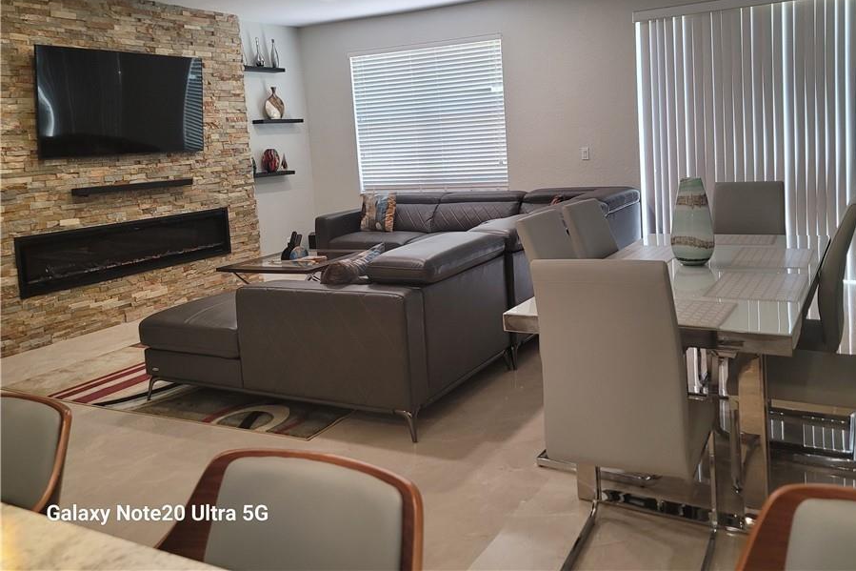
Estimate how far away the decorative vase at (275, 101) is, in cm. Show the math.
Opposite edges: (274, 87), (272, 120)
Physical span ≈ 35.4 cm
Span in pixels = √((274 - 272)² + (120 - 87)²) = 33 px
Focal length ≈ 700 px
Distance = focal length × physical span / span in pixels = 700 × 35.4 / 33 = 750.9 cm
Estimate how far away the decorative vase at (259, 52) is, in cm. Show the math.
Opposite edges: (257, 37), (259, 67)
Physical span ≈ 30.4 cm
Span in pixels = √((259 - 257)² + (67 - 37)²) = 30 px
Distance = focal length × physical span / span in pixels = 700 × 30.4 / 30 = 709.3 cm
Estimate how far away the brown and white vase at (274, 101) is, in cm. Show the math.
Opposite edges: (273, 86), (272, 120)
Physical span ≈ 35.5 cm
Span in pixels = √((273 - 272)² + (120 - 86)²) = 34 px
Distance = focal length × physical span / span in pixels = 700 × 35.5 / 34 = 730.9 cm
